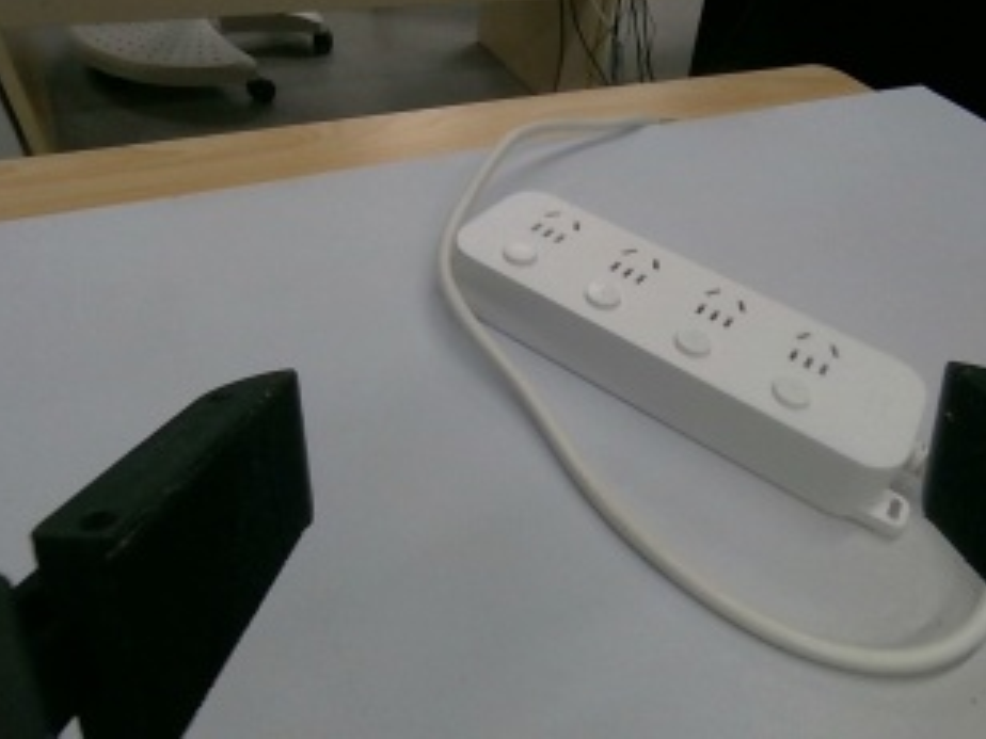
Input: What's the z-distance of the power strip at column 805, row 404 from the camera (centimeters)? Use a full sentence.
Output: Looking through the camera, the power strip at column 805, row 404 is about 25.8 centimeters away.
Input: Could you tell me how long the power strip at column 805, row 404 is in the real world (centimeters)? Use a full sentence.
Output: The longest side of the power strip at column 805, row 404 is approximately 19.8 centimeters.
